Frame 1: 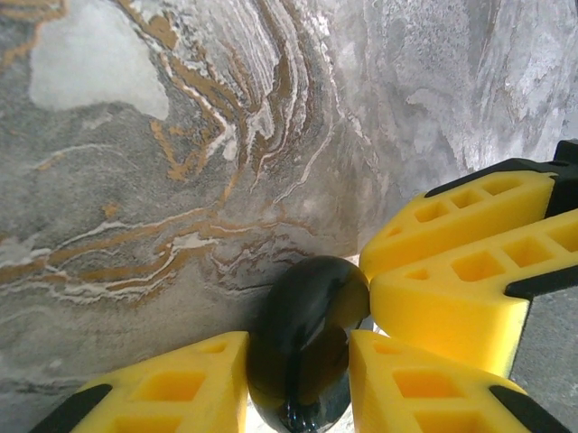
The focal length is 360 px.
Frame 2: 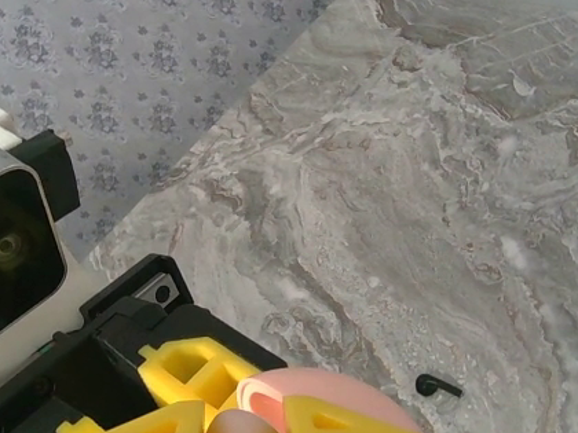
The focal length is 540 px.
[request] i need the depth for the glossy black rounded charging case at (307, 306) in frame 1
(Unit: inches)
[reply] 3.3 in.
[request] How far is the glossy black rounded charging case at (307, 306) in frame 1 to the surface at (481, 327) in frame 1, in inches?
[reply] Estimated: 1.5 in.
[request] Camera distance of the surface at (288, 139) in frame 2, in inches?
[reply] 25.2 in.
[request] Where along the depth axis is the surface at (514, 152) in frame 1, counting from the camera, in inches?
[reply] Around 11.5 in.
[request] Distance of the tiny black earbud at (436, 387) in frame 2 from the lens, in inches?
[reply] Depth: 15.7 in.
